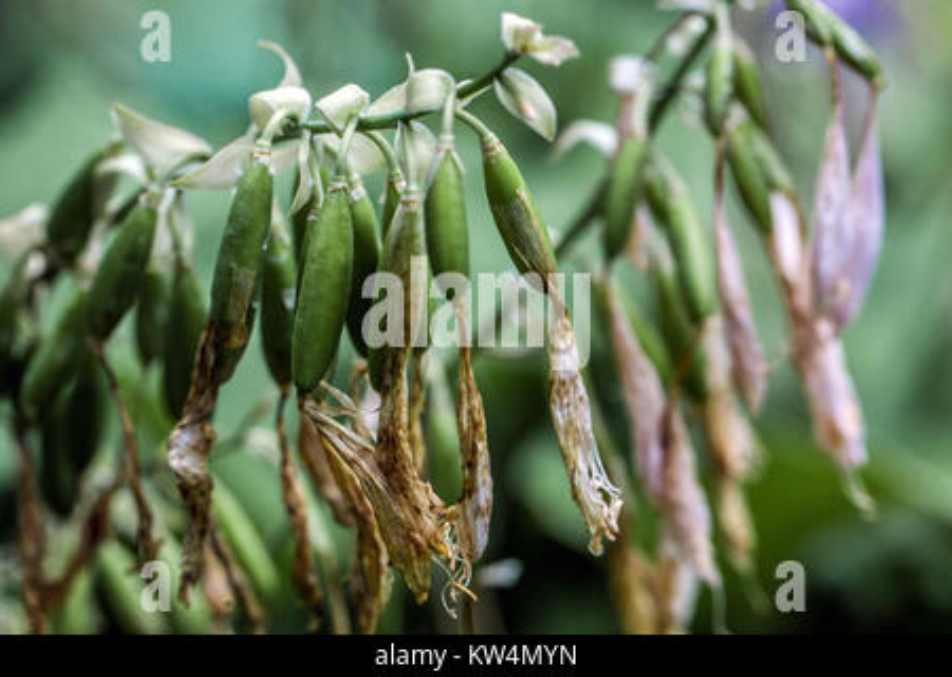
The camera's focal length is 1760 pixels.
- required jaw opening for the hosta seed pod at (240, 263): 0.6 cm
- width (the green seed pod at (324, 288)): 0.7 cm
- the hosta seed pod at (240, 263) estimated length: 2.9 cm
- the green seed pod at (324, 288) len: 2.8 cm
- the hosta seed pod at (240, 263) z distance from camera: 22.9 cm
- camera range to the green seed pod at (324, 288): 22.5 cm
